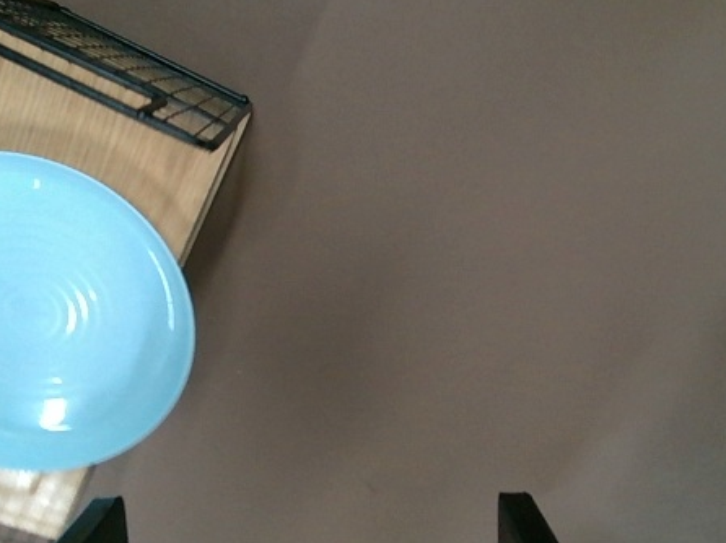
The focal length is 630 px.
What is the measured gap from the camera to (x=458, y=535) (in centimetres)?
65.9

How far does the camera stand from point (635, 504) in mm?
667

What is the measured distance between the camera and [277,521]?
2.066ft

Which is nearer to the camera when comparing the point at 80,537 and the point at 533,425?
the point at 80,537

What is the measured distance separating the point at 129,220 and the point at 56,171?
0.139 ft

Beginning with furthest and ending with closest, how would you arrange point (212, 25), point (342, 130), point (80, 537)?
point (342, 130) > point (212, 25) > point (80, 537)

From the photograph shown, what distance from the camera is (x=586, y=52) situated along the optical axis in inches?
19.50

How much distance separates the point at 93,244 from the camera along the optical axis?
334mm

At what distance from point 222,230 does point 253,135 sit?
82 mm

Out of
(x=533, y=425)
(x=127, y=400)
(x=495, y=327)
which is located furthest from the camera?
(x=533, y=425)

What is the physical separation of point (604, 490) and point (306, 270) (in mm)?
396

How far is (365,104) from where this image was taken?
0.493m

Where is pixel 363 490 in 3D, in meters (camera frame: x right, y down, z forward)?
(0.001, 0.218, 0.625)

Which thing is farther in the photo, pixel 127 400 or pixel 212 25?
pixel 212 25

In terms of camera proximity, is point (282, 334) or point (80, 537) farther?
point (282, 334)

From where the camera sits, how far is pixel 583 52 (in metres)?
0.495

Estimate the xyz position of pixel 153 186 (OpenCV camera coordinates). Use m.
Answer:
(-0.112, -0.046, 0.335)

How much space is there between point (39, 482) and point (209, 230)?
22.2 cm

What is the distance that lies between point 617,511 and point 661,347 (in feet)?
0.645

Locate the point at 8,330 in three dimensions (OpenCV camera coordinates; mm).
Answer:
(-199, 33, 349)

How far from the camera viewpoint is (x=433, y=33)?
0.479m

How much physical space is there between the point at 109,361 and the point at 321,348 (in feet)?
0.761

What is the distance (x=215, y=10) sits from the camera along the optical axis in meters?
0.458
